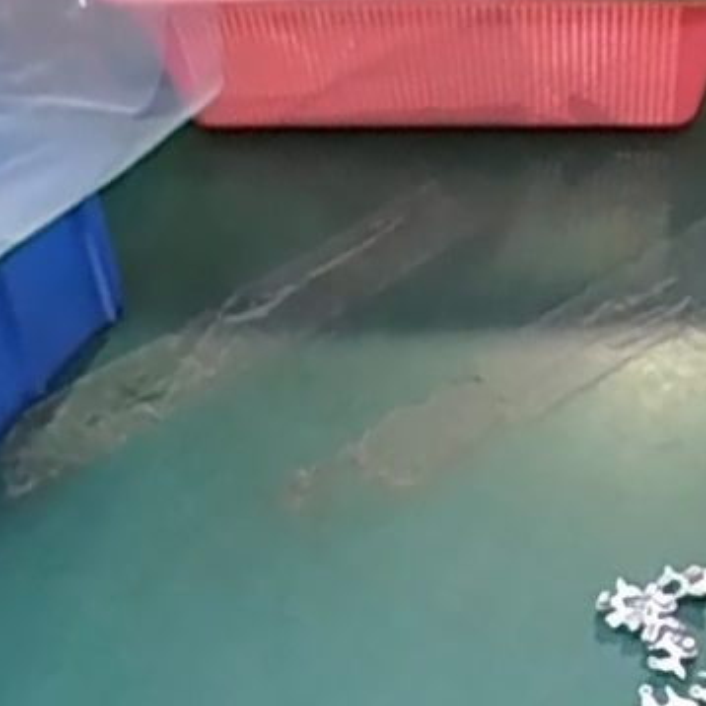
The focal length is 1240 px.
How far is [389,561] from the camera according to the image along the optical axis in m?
0.382

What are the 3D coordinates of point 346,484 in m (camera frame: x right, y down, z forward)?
(-0.002, 0.044, 0.413)

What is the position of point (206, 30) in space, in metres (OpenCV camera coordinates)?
(-0.063, -0.139, 0.553)

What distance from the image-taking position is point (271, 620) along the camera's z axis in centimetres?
36.5

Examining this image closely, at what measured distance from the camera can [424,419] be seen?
17.04 inches

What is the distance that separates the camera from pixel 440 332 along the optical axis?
46.5 cm

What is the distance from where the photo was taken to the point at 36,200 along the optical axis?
16.46 inches

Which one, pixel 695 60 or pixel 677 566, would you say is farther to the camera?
pixel 695 60

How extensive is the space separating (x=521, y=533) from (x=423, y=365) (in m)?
0.090

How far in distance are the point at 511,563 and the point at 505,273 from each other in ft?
0.488

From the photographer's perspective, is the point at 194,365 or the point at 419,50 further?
the point at 419,50

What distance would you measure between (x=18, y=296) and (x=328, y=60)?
0.192 m

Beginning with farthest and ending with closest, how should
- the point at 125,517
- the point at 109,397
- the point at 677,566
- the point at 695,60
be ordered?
the point at 695,60 → the point at 109,397 → the point at 125,517 → the point at 677,566

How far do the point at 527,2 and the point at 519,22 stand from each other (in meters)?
0.011

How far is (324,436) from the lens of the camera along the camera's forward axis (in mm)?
432

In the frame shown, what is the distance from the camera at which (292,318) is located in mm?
483

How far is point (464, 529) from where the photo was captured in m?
0.391

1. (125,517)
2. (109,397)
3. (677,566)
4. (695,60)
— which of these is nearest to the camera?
(677,566)

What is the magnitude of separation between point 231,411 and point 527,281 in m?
0.128

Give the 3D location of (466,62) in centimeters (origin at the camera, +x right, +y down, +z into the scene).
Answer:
(5.0, -12.6, 54.6)

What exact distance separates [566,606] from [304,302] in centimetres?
18.1

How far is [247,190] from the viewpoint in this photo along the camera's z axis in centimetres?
55.1
